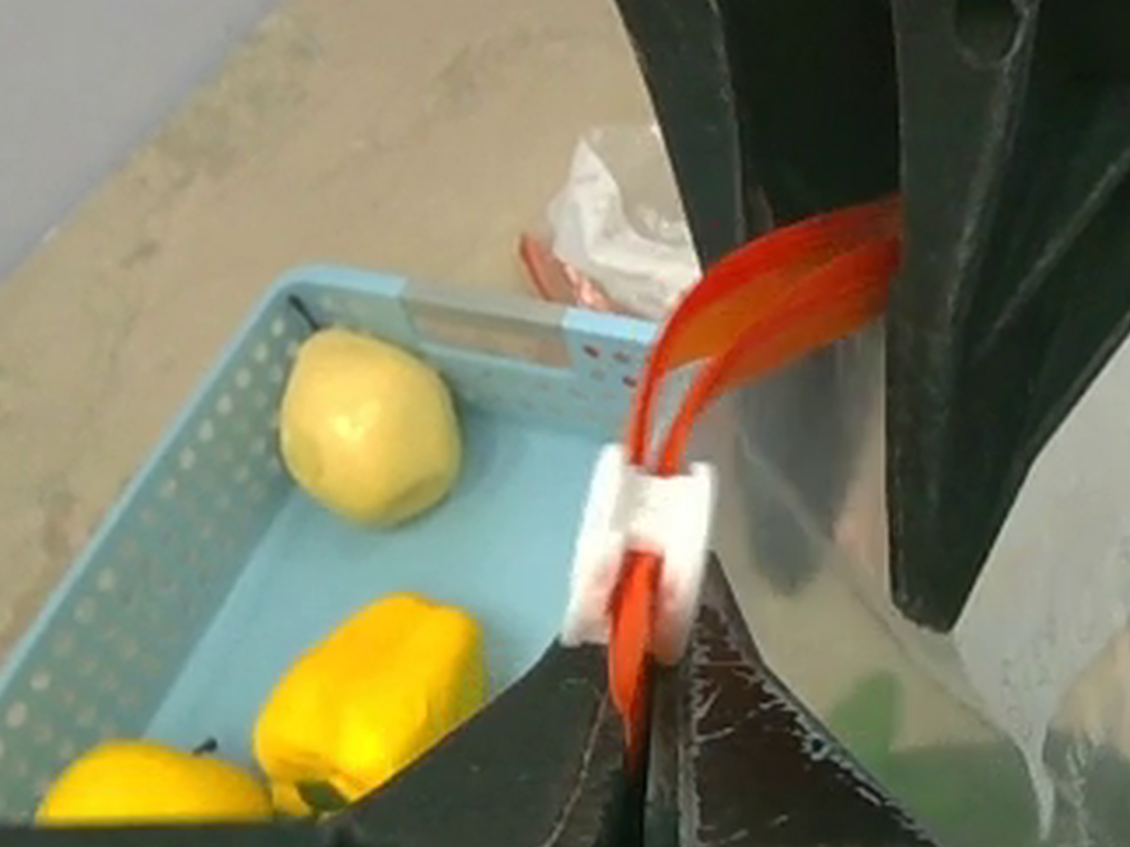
Q1. Hey, how wide's the pale yellow fruit at (365, 418) in centimeters?
A1. 8.2

Q2. What distance is there between the blue basket at (211, 575) and the pale yellow fruit at (365, 418) in centimeters?
A2. 10.2

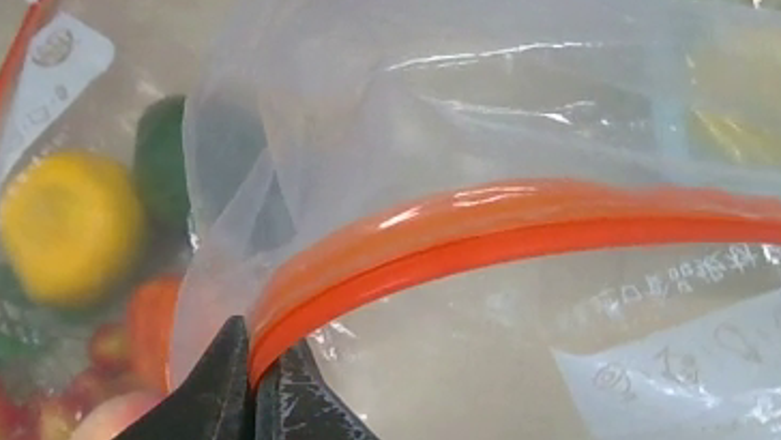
Q3. Hey, how wide's the yellow fruit at (71, 215) in centimeters?
A3. 6.8

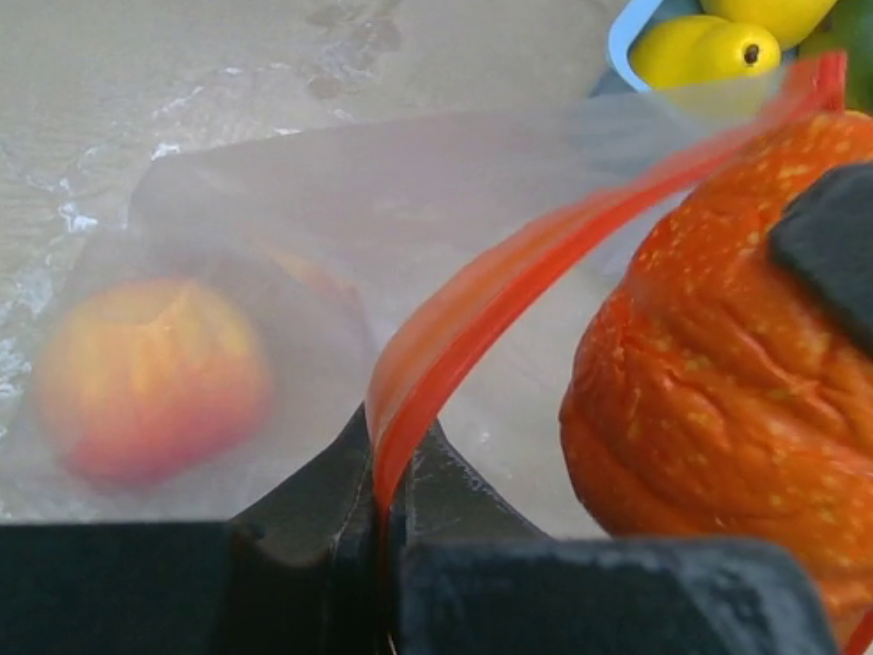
Q4. Hey, how wide's the peach-coloured fruit at (150, 382) in centimeters?
A4. 9.6

